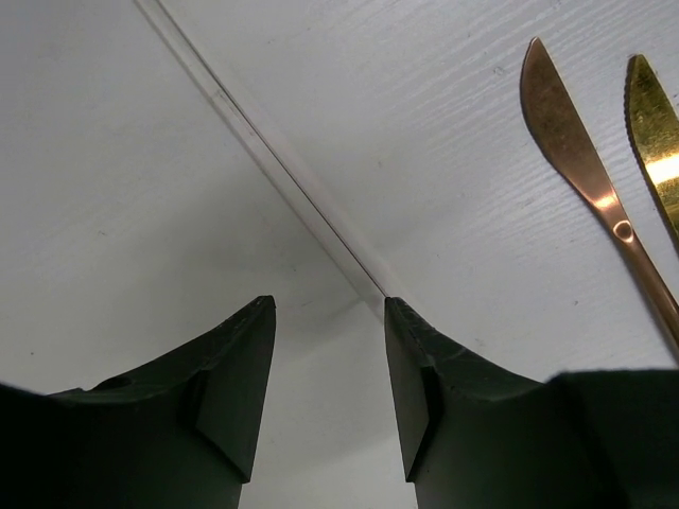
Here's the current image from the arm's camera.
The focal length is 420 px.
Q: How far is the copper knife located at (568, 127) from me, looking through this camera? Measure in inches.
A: Roughly 5.5 inches.
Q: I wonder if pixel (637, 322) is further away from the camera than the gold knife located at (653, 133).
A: Yes.
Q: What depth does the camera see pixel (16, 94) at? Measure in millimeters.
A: Roughly 138 millimeters.
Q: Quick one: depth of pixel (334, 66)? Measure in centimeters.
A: Roughly 13.4 centimeters.
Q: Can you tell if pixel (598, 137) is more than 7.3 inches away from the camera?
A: No.
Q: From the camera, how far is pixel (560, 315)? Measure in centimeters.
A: Roughly 16.8 centimeters.
